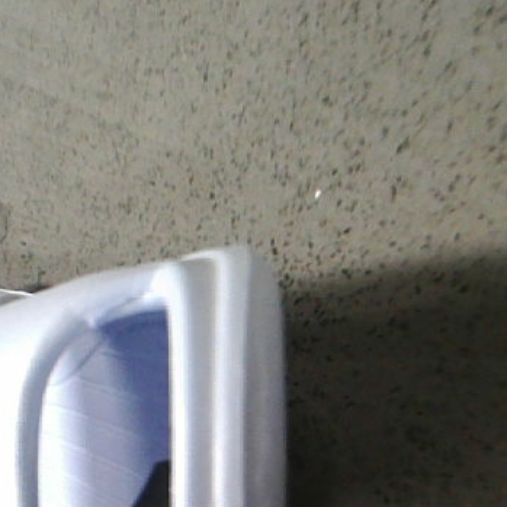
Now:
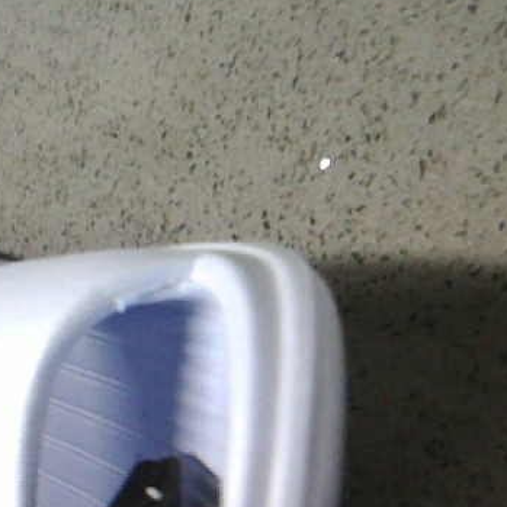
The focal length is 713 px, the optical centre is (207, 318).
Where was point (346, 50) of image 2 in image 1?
[330, 95]
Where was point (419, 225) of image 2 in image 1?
[392, 242]
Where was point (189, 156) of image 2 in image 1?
[211, 196]
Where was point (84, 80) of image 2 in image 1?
[127, 137]
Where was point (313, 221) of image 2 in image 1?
[310, 245]
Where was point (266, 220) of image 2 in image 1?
[274, 246]
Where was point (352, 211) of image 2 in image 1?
[340, 233]
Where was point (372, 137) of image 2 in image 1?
[353, 168]
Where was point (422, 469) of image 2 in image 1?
[405, 452]
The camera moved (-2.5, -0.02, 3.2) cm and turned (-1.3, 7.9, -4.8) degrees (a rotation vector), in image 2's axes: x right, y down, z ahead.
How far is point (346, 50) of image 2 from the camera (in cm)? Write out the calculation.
Same point in image 1: (330, 95)
Lens distortion: small
Corrected for the turn = (330, 95) rotated by (1.3, -7.9, 4.8) degrees = (250, 88)
Disparity in x = 250 - 346 = -96 px
Pixels from centre = 250 - 207 = 43 px
Depth = (focal length × move right - pixels from centre × move ahead) / disparity = (713 × (-2.5) - 43 × 3.2) / (-96) = (-1782.5 - 137.6) / (-96) = -1920.1 / (-96) = 20.0 cm
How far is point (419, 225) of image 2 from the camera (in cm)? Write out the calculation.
Same point in image 1: (392, 242)
Lens distortion: small
Corrected for the turn = (392, 242) rotated by (1.3, -7.9, 4.8) degrees = (297, 239)
Disparity in x = 297 - 419 = -122 px
Pixels from centre = 297 - 207 = 90 px
Depth = (focal length × move right - pixels from centre × move ahead) / disparity = (713 × (-2.5) - 90 × 3.2) / (-122) = (-1782.5 - 288) / (-122) = -2070.5 / (-122) = 17.0 cm
